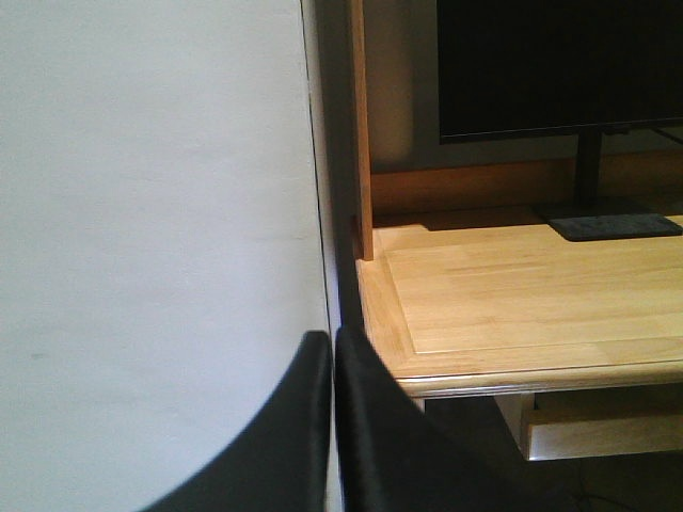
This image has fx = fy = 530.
Compute the depth of the spot at pixel 475,325 in camera coordinates. Reply in plain English. -> 58.1 centimetres, roughly.
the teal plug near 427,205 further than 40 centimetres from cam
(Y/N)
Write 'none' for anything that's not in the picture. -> none
From where this photo was taken, how far away is the spot at pixel 412,364? Reply in plain English. -> The depth is 52.3 centimetres.
Could you estimate how far the plain white wall near 161,213 is from the camera? Reply in plain English. Write 'none' for anything that's not in the picture. -> 75.9 centimetres, roughly.
